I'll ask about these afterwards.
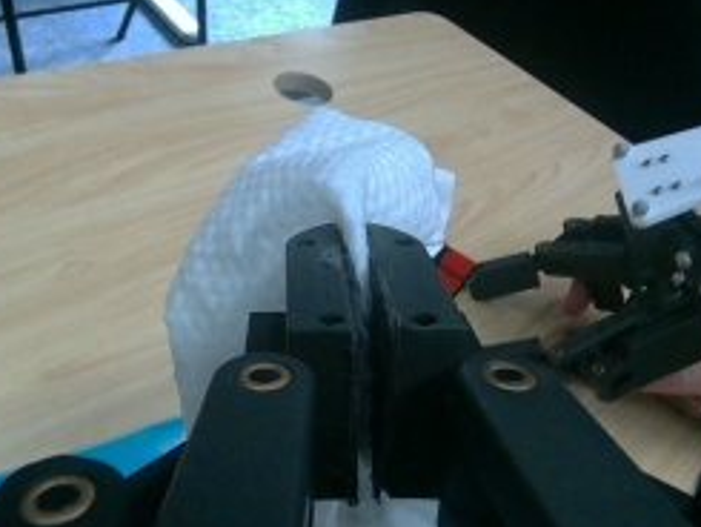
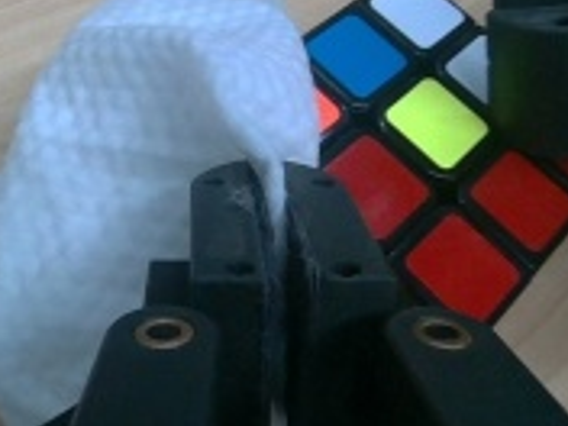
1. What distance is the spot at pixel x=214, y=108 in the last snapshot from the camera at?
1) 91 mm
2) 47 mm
1) 91 mm
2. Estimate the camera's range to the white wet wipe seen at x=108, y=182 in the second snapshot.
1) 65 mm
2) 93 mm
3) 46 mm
2) 93 mm
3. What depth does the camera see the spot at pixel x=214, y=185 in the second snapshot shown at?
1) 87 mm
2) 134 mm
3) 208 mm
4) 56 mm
1) 87 mm
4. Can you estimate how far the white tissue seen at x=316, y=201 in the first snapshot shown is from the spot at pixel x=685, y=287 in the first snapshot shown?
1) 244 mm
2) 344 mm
1) 244 mm
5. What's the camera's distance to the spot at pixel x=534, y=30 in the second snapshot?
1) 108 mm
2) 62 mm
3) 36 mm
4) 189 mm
1) 108 mm
